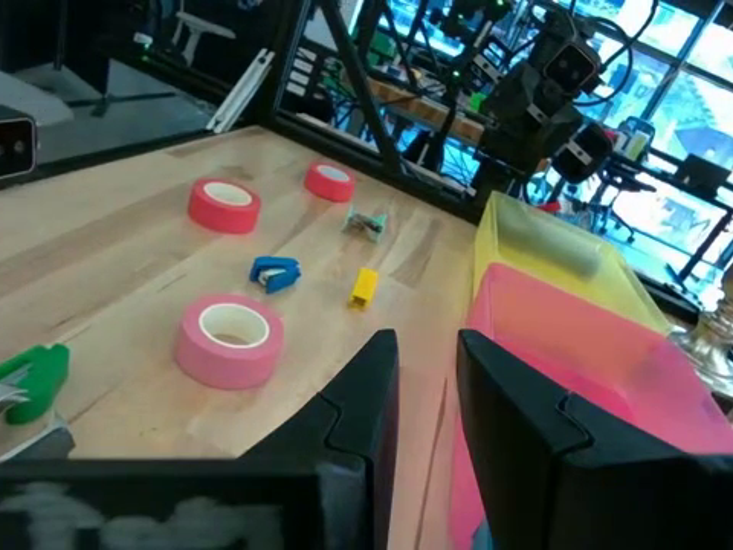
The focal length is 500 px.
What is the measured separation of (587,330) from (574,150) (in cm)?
22.0

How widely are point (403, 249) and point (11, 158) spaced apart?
35.6cm

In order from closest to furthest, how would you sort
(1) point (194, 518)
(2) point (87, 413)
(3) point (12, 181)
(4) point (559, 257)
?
(1) point (194, 518) < (2) point (87, 413) < (3) point (12, 181) < (4) point (559, 257)

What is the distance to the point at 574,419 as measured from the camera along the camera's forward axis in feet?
0.222

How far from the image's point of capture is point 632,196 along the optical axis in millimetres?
3778

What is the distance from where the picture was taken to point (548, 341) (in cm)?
44.7

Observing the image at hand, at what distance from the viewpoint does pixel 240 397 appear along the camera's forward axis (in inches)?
11.38

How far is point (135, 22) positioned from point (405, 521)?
2.644ft

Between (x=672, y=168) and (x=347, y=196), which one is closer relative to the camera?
(x=347, y=196)

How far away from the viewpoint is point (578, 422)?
0.221 ft

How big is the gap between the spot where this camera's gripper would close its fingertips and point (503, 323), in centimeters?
36.1

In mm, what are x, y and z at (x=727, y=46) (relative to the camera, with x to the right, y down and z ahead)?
(2624, -1659, 3429)

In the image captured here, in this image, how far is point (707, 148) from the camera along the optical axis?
3.629m

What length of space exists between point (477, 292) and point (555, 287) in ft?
0.233

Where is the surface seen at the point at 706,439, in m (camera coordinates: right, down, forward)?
(0.250, 0.121, 0.350)

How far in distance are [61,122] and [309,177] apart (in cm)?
26.0

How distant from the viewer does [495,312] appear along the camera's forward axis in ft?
1.475

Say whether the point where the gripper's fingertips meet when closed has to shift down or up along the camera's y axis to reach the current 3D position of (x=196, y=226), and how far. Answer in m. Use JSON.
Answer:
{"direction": "up", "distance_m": 0.060}

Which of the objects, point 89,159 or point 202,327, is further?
point 89,159

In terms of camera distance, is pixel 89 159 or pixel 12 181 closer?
pixel 12 181

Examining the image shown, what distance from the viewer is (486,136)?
688mm

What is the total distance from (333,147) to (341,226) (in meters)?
0.241

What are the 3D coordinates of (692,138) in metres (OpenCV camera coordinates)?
(2.505, -1.051, 3.653)

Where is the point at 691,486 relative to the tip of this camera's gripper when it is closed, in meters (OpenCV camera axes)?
(0.009, -0.001, -0.071)

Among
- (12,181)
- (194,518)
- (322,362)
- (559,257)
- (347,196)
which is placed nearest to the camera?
(194,518)

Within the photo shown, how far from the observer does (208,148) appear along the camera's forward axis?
0.606 metres

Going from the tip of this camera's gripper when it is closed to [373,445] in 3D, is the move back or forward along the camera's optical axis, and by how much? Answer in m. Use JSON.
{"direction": "back", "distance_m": 0.047}
